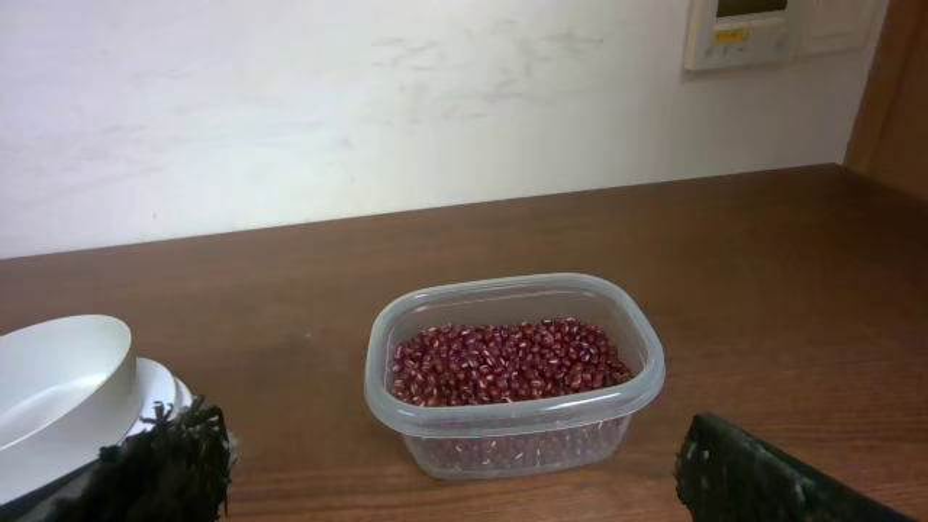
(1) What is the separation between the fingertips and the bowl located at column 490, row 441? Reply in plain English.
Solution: Around 6.3 inches, I'd say.
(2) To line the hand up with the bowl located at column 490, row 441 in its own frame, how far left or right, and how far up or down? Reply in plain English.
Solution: It's 0.6 inches to the right and 4.5 inches down.
